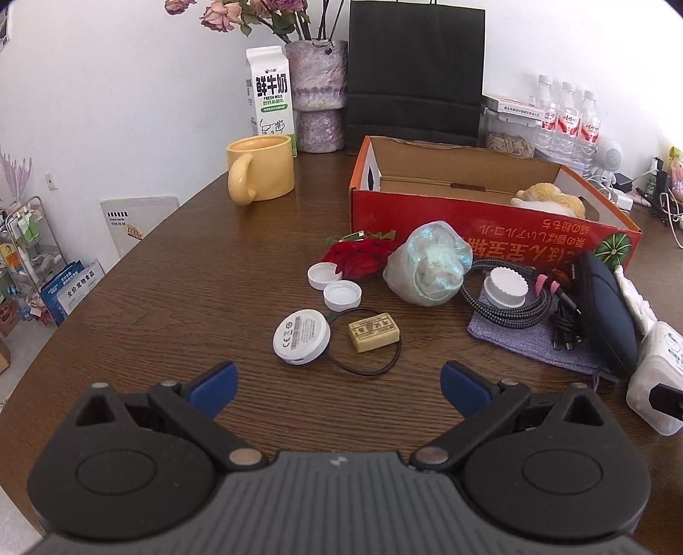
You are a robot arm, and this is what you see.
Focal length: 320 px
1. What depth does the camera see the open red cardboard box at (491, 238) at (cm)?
27.1
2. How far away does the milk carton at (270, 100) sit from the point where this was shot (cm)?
50.8
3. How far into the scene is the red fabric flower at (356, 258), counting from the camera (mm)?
255
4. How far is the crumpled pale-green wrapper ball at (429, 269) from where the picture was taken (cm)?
21.7
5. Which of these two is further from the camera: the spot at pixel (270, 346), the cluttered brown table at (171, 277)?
cluttered brown table at (171, 277)
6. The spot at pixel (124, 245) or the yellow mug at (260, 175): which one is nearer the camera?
yellow mug at (260, 175)
